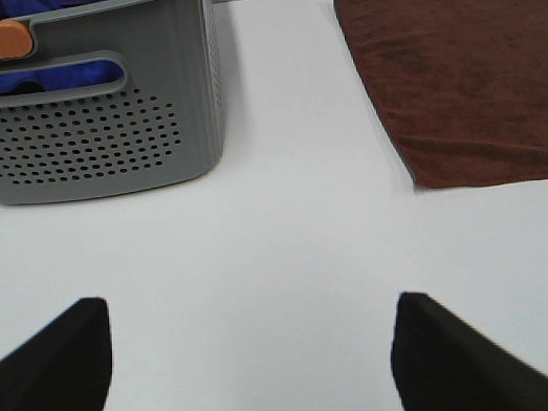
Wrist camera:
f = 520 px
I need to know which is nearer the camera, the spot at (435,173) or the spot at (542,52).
spot at (435,173)
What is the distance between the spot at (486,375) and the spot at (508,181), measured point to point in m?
0.418
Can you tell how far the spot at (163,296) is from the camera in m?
0.403
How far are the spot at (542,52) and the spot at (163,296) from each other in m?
0.473
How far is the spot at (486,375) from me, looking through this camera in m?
0.084
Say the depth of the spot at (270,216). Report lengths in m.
0.448
